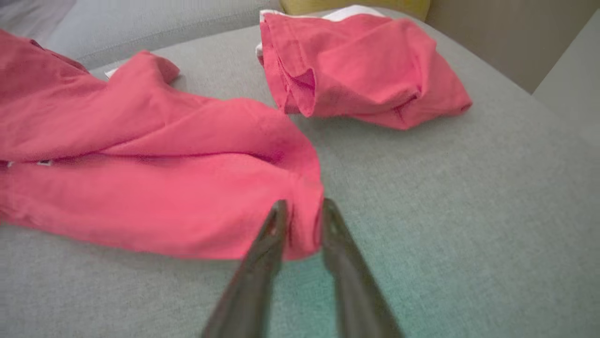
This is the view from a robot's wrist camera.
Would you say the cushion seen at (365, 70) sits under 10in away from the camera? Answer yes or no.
yes

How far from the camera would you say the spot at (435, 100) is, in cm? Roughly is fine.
about 17cm

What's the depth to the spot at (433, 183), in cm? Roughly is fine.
about 16cm

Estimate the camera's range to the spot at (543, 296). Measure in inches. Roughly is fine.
about 5in

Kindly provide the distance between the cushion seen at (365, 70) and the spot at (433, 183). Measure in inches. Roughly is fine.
about 4in

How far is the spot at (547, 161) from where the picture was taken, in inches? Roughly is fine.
about 7in

